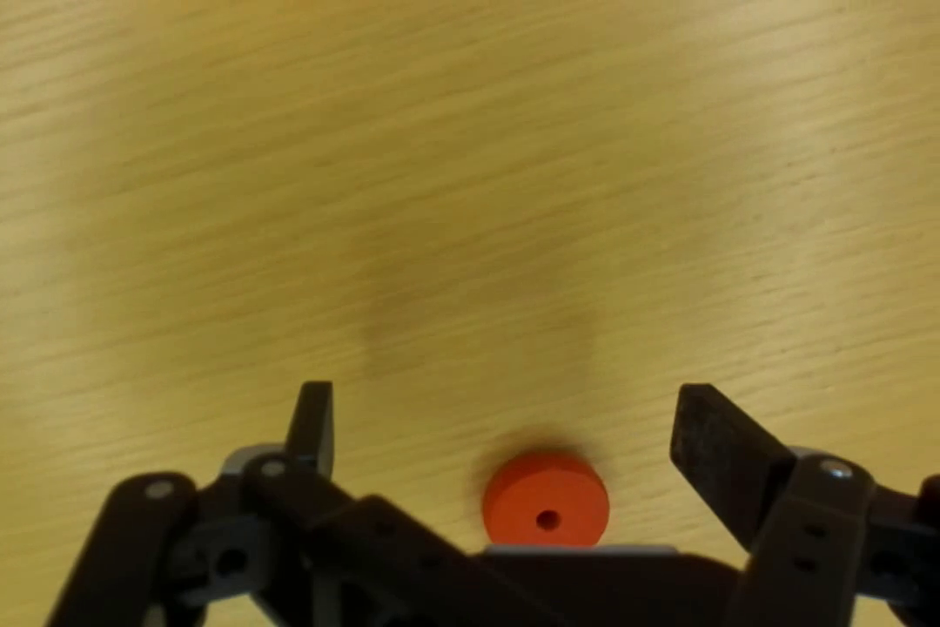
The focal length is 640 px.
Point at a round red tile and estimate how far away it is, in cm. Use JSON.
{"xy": [546, 496], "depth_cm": 18.7}
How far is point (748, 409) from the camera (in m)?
0.189
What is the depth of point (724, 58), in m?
0.156
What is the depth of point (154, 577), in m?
0.088
